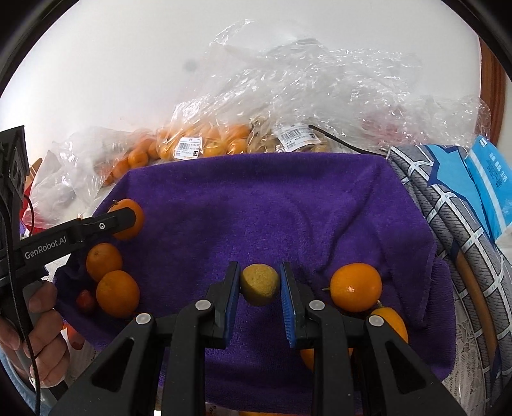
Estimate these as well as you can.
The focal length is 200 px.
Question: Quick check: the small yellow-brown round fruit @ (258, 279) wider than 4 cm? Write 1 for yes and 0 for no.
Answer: 0

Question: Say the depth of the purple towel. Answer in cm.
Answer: 16.7 cm.

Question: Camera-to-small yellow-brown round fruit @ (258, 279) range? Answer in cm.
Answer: 10.6 cm.

